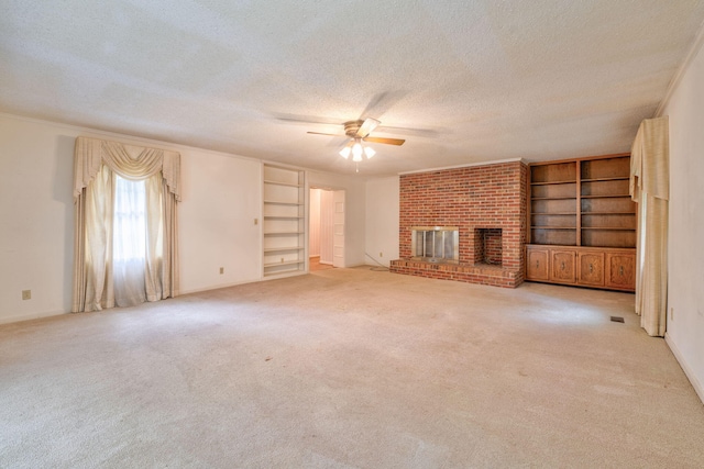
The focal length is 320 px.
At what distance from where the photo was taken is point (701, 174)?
209cm

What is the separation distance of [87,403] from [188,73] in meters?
2.38

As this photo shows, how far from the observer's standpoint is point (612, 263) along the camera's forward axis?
5168mm

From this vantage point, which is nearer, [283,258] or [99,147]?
[99,147]

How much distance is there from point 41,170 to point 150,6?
3256 millimetres

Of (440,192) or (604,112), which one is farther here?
(440,192)

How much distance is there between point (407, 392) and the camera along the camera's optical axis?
6.89 ft

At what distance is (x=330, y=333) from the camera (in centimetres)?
320

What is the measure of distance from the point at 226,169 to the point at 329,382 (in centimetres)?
433

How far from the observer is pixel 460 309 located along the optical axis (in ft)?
13.4

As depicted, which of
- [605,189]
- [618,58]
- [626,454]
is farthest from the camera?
[605,189]

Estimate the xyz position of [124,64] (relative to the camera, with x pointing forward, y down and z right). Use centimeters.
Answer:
(234, -125, -167)

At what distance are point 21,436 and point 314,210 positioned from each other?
797 centimetres

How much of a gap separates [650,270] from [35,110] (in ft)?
21.1

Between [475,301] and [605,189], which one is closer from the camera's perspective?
[475,301]

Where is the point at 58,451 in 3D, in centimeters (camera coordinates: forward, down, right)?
(156, 106, -143)

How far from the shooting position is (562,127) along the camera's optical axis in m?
3.85

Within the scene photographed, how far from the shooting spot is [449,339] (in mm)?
3020

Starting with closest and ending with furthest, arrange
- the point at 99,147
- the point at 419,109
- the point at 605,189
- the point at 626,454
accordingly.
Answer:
the point at 626,454
the point at 419,109
the point at 99,147
the point at 605,189

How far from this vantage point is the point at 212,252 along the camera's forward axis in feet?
17.4

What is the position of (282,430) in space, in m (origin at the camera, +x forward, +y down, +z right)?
(1.73, 1.06, -0.38)

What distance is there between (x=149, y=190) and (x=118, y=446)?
12.3 feet

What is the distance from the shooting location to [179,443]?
162cm
